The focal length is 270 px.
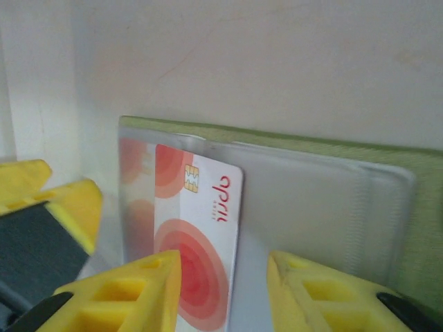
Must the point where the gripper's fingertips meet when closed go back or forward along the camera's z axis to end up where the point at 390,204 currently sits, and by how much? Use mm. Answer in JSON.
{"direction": "back", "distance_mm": 19}

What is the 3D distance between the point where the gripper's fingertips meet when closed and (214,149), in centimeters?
4.4

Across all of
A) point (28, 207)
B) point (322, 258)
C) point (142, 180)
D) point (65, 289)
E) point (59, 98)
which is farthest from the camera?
point (59, 98)

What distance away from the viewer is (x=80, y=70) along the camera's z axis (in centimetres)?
22.6

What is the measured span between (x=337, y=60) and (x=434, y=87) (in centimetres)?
2.7

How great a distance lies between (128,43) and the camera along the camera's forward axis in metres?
0.167

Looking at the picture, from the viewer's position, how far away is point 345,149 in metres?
0.083

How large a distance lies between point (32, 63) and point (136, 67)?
0.249 meters

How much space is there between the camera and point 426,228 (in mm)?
71

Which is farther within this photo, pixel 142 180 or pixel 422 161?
pixel 142 180

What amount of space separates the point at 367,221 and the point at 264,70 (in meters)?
0.062

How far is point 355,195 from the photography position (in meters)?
0.081

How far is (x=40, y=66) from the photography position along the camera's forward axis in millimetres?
307

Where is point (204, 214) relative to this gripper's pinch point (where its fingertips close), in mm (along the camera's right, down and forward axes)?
(-8, -12, 27)

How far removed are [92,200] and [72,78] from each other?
0.145m

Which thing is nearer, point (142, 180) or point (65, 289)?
point (65, 289)

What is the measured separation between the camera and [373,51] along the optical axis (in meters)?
0.076

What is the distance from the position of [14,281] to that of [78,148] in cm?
16.1

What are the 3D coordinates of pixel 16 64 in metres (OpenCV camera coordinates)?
(-0.291, -0.145, 0.385)

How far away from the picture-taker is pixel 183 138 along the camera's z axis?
0.429 feet

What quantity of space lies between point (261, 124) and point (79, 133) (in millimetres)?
202

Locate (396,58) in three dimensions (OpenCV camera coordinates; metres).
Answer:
(0.047, -0.029, 0.072)

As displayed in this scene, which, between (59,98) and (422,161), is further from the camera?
(59,98)

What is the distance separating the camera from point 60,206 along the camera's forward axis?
0.124 m

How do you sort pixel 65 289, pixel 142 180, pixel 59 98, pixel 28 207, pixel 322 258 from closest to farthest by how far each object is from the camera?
pixel 65 289 < pixel 322 258 < pixel 28 207 < pixel 142 180 < pixel 59 98

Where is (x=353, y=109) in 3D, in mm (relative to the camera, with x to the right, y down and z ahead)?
(40, -17, 81)

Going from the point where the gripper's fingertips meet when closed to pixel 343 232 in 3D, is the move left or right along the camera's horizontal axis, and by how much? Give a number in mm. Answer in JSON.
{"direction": "right", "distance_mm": 37}
